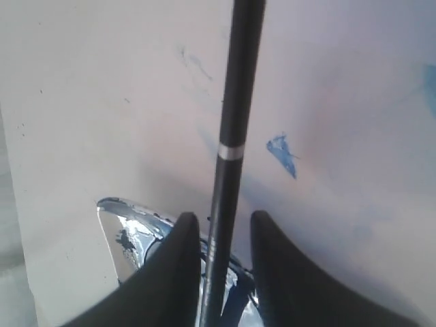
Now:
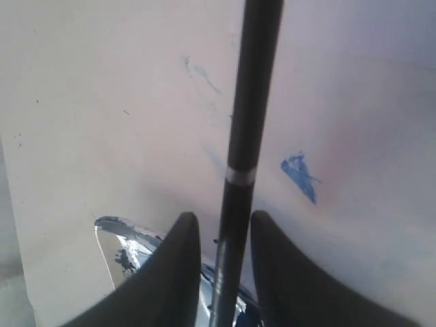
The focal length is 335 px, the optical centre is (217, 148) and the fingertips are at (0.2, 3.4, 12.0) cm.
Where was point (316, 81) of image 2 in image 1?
[296, 69]
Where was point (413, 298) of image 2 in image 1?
[378, 261]
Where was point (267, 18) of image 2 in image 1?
[251, 12]
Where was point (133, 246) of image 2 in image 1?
[133, 226]
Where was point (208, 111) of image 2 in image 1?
[202, 97]
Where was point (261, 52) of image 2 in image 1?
[246, 42]
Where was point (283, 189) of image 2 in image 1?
[268, 167]
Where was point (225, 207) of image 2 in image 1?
[217, 184]
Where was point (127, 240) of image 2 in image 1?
[127, 221]
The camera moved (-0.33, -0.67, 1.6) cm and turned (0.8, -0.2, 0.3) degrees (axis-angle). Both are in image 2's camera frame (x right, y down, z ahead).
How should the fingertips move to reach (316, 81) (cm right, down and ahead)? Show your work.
Match in image 1: (296, 69)
Lens distortion: small
With the camera's turn undone = (296, 69) rotated by (-0.8, 0.2, -0.3) degrees = (297, 73)
Parallax in x = 297 - 316 = -19 px
Pixels from centre = 297 - 217 = 80 px
Depth = (focal length · move right - pixels from centre · move ahead) / parallax = (335 · (-0.33) - 80 · 1.6) / (-19) = (-110.55 - 128) / (-19) = -238.55 / (-19) = 12.6 cm
Right of the camera = (x - centre x) · depth / focal length = (316 - 217) · 12.6 / 335 = 3.7 cm
Down from the camera = (y - centre y) · depth / focal length = (81 - 148) · 12.6 / 335 = -2.5 cm
Offset = (right, down, depth) - fingertips = (3.7, -2.5, 12.6) - (0.2, 3.4, 12.0) = (3.5, -5.9, 0.6) cm
Between the fingers? no
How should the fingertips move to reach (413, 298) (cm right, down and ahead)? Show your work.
Match in image 1: (378, 261)
Lens distortion: small
With the camera's turn undone = (378, 261) rotated by (-0.8, 0.2, -0.3) degrees = (381, 266)
Parallax in x = 381 - 413 = -32 px
Pixels from centre = 381 - 217 = 164 px
Depth = (focal length · move right - pixels from centre · move ahead) / parallax = (335 · (-0.33) - 164 · 1.6) / (-32) = (-110.55 - 262.4) / (-32) = -372.95 / (-32) = 11.7 cm
Right of the camera = (x - centre x) · depth / focal length = (413 - 217) · 11.7 / 335 = 6.8 cm
Down from the camera = (y - centre y) · depth / focal length = (298 - 148) · 11.7 / 335 = 5.2 cm
Offset = (right, down, depth) - fingertips = (6.8, 5.2, 11.7) - (0.2, 3.4, 12.0) = (6.6, 1.8, -0.3) cm
Between the fingers? no
